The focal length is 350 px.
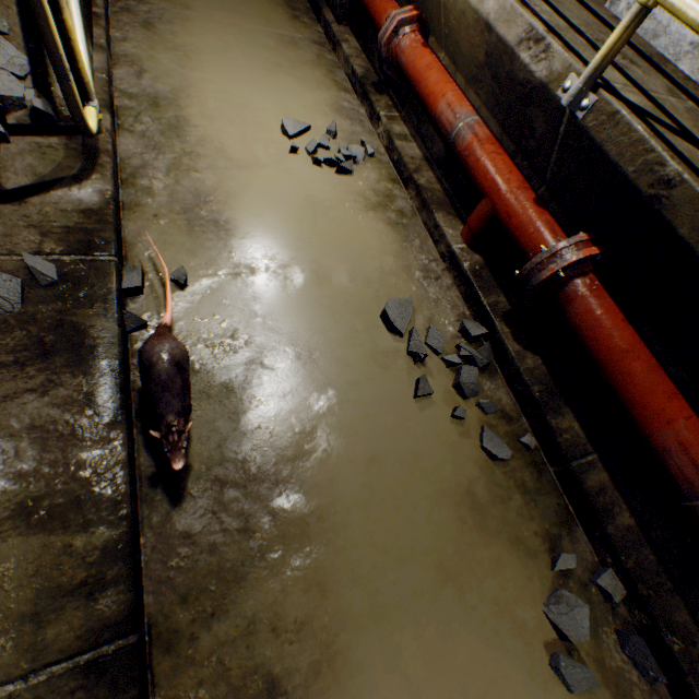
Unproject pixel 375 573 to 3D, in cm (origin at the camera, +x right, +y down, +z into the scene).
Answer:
(9, 78, 121)

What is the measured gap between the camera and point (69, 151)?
1546 mm

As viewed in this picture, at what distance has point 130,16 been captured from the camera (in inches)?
95.1

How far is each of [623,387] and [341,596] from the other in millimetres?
1295

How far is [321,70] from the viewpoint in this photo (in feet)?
9.24

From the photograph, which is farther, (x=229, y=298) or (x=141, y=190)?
(x=141, y=190)

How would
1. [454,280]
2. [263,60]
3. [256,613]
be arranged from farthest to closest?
[263,60], [454,280], [256,613]

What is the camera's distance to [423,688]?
1.10 metres

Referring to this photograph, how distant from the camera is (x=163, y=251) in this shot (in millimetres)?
1593

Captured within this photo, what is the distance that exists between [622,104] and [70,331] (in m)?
2.11

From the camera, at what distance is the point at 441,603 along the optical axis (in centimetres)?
123

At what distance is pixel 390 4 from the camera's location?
2.45 metres

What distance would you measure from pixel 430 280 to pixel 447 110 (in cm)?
98

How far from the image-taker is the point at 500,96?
1.83 m

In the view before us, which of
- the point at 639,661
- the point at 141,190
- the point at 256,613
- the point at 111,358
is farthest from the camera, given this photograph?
the point at 141,190

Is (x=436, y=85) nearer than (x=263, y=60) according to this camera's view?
Yes

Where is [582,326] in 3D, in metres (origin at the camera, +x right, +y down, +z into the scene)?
(0.98, -0.10, 1.47)

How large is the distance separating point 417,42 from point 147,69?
1715mm

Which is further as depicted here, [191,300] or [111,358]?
[191,300]

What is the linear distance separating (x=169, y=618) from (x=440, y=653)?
86 centimetres

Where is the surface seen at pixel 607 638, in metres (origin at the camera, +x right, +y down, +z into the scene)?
(0.98, 1.10, 1.33)

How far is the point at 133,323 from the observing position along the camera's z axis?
4.46 feet

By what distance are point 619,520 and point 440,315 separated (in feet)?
3.86
